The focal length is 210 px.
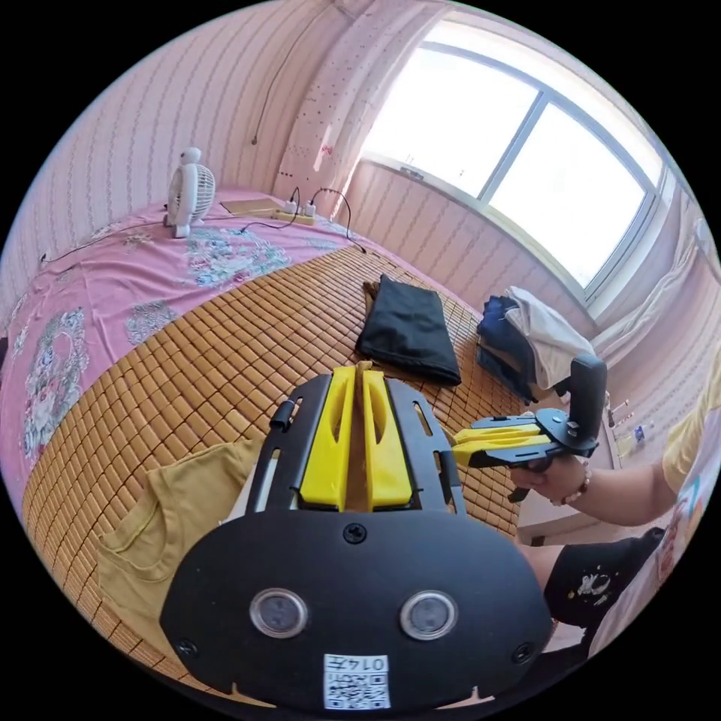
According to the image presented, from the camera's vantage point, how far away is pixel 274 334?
370mm

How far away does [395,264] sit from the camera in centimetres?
75.3

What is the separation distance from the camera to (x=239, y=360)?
0.31 metres

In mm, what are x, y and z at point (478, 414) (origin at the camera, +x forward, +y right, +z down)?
(432, 263, 104)

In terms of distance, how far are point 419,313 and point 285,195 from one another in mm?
1459

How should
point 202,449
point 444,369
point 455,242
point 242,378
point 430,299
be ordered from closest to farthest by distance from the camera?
point 202,449
point 242,378
point 444,369
point 430,299
point 455,242

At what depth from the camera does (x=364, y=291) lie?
55.6 cm

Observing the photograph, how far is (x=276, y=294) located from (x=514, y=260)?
126.7 cm

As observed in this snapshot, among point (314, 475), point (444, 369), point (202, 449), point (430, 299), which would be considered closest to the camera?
point (314, 475)

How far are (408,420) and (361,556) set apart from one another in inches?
2.22

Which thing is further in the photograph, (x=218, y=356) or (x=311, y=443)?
(x=218, y=356)

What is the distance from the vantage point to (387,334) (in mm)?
419

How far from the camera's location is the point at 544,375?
392 mm

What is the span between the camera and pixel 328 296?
1.609ft

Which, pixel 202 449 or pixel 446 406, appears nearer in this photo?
pixel 202 449

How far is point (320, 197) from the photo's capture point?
3.422 feet

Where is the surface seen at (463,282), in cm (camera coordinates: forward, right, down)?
(117.5, 62.7, -53.7)

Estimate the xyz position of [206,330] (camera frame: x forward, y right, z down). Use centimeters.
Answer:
(32.0, -28.1, -6.8)

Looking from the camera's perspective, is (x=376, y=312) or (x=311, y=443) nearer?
(x=311, y=443)

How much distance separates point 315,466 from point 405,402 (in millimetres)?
49

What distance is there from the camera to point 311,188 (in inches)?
41.62

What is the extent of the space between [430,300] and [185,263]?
2.222ft

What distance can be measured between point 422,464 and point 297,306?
16.95 inches
